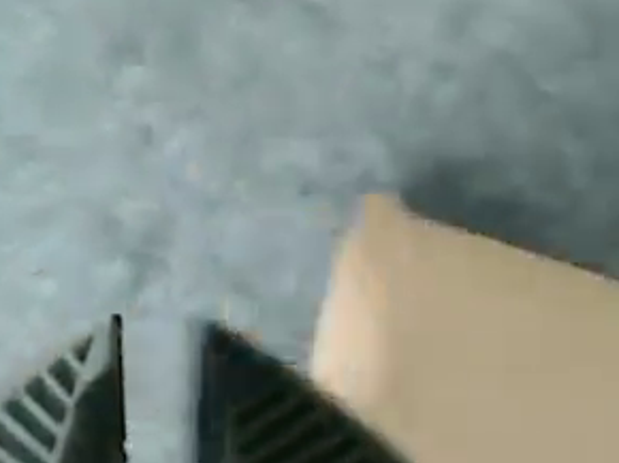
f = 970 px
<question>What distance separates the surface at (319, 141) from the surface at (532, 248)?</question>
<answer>That's roughly 0.049m.</answer>
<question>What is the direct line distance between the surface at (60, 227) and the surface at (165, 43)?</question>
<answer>About 0.044m.</answer>
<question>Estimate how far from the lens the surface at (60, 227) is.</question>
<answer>Depth: 0.197m.</answer>
